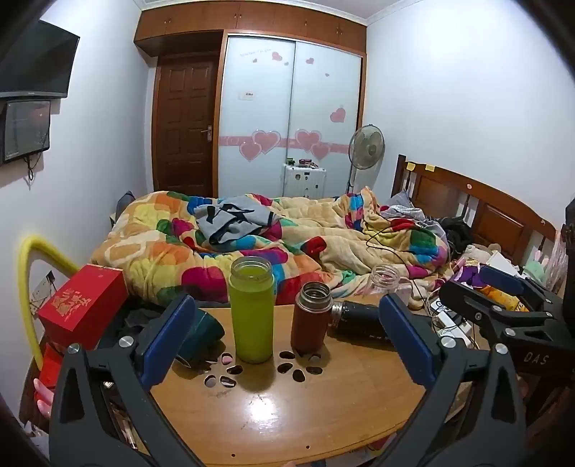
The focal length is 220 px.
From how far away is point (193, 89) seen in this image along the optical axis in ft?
7.001

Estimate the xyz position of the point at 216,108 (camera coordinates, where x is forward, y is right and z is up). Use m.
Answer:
(1.789, -0.674, 1.172)

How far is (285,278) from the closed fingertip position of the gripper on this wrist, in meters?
0.535

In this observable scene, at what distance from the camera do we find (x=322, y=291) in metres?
0.329

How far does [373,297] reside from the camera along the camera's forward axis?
49.7 cm

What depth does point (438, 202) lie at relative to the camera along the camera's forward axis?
1271 millimetres

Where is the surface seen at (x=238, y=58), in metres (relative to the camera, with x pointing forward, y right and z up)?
(1.649, -0.485, 1.713)

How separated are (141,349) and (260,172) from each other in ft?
7.410

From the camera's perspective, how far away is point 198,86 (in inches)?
83.73

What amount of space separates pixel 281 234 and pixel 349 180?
1.621m

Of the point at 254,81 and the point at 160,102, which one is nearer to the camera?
the point at 254,81

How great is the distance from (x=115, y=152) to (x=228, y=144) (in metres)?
1.169

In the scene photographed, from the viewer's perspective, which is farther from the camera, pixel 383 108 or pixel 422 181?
pixel 383 108

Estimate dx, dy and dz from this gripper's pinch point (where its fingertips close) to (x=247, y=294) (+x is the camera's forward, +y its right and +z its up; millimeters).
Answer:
(135, -50, -43)

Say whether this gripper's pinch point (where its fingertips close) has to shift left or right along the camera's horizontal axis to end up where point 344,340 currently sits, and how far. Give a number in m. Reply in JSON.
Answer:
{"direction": "right", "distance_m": 0.110}

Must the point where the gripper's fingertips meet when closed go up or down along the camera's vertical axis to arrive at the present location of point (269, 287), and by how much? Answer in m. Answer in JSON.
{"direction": "down", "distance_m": 0.036}

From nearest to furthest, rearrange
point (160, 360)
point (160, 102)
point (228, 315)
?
1. point (160, 360)
2. point (228, 315)
3. point (160, 102)

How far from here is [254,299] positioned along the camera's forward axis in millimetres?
270

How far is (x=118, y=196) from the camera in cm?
167.0

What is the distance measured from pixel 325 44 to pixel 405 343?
2638 millimetres

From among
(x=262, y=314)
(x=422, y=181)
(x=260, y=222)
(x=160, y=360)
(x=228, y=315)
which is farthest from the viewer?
(x=422, y=181)

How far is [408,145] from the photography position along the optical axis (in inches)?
60.40

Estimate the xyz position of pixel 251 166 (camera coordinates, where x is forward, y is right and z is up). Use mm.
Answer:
(2170, -376, 670)

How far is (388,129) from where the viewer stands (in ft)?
5.785

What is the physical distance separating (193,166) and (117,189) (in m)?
1.098

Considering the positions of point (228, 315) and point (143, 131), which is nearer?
point (228, 315)

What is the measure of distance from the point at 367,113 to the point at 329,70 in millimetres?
635
